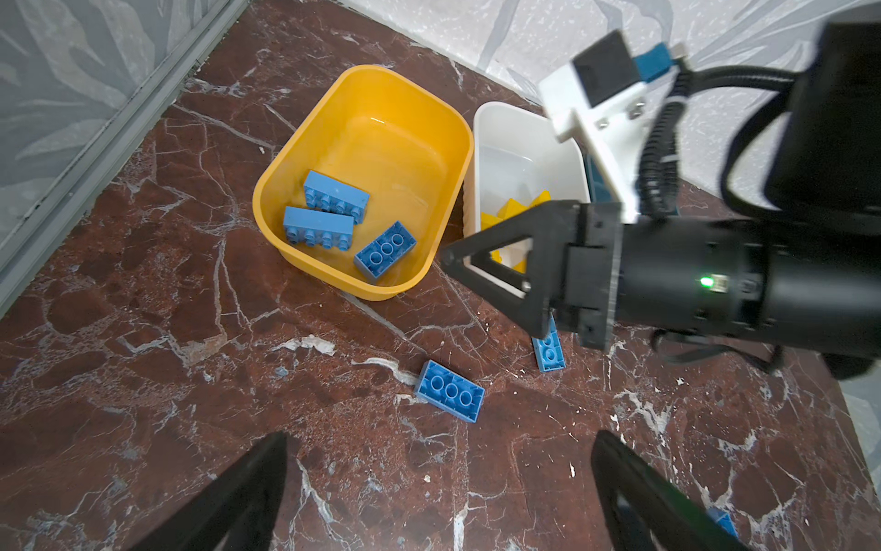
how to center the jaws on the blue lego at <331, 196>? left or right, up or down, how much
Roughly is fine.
Translate 11cm to the left and 1cm up.
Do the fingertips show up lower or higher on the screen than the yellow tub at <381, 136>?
The fingertips are lower in the photo.
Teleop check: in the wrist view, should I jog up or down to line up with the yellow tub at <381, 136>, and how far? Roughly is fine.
Looks like 6cm up.
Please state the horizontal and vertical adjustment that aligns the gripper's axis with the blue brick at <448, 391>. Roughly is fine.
Shift 1cm to the right and 15cm down.
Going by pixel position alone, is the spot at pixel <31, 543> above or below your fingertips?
In the image, the spot at pixel <31, 543> is below the fingertips.
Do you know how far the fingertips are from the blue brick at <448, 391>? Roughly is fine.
About 22cm from the blue brick at <448, 391>.
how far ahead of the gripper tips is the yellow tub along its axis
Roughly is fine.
The yellow tub is 37cm ahead.
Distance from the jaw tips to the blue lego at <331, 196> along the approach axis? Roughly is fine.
Looks like 26cm.
